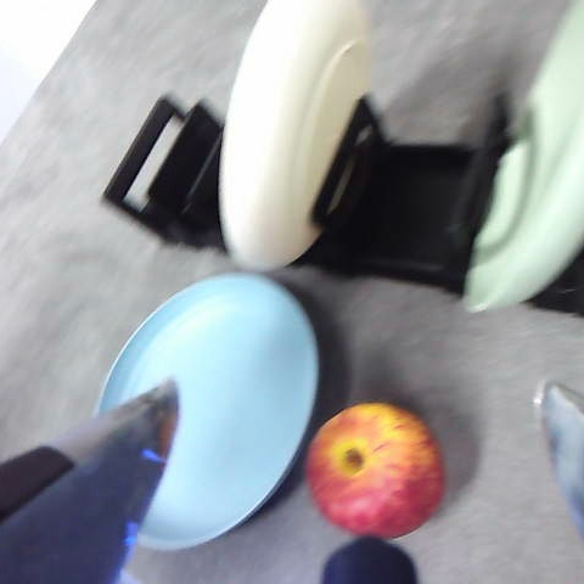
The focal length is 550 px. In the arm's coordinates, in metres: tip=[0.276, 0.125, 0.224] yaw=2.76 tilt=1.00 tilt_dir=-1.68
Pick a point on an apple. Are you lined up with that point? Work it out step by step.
Apple: at (375, 467)
Going straight down, the gripper lands at: (509, 535)
Offset right in the picture ≈ -0.053 m
Offset up in the picture ≈ 0.024 m
Picture right, in the arm's axes = (cos(yaw), sin(yaw)) = (cos(2.76), sin(2.76)) = (-0.928, 0.372)
Picture up, in the arm's axes = (-sin(yaw), cos(yaw)) = (-0.372, -0.928)
Move = offset right × picture right + offset up × picture up = -0.053 × (-0.928, 0.372) + 0.024 × (-0.372, -0.928) = (0.040, -0.042) m
Goal = tip + move = (0.276, 0.125) + (0.040, -0.042) = (0.316, 0.083) m
Distance to move = √(0.040² + (-0.042)²) = 0.058 m
Lined up (within 0.02 m)? 0.058 ≥ 0.02, so no
